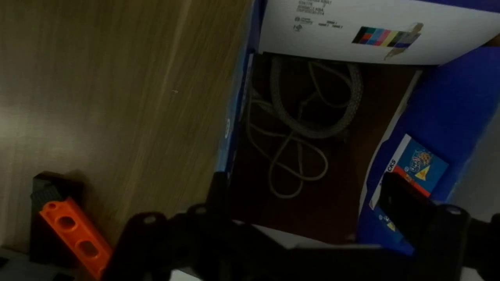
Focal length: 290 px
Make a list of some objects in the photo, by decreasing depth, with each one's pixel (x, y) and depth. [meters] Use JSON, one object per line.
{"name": "orange plastic part", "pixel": [68, 220], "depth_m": 0.428}
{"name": "white rope", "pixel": [276, 109], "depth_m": 0.397}

